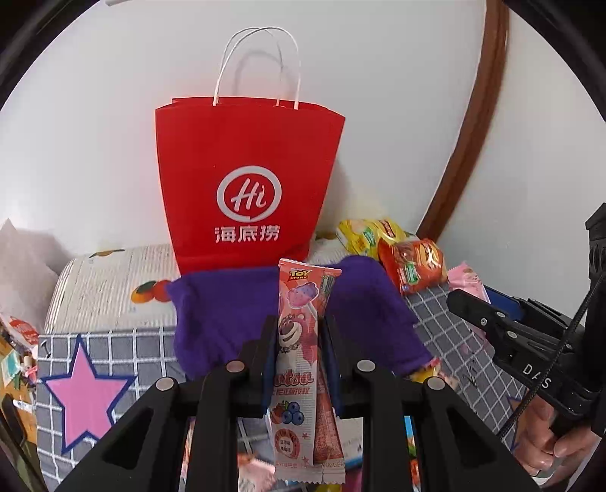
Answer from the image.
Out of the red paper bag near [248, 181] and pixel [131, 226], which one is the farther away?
pixel [131, 226]
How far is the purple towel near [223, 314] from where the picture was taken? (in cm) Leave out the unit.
31.8
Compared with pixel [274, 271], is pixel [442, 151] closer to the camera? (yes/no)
no
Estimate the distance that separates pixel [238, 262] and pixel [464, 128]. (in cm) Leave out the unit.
67.7
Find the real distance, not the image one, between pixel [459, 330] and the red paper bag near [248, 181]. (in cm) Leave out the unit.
47.4
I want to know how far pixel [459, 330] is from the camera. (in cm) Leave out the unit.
38.2
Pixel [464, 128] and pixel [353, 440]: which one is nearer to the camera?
pixel [353, 440]
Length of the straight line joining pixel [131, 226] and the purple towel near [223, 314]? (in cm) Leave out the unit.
25.6
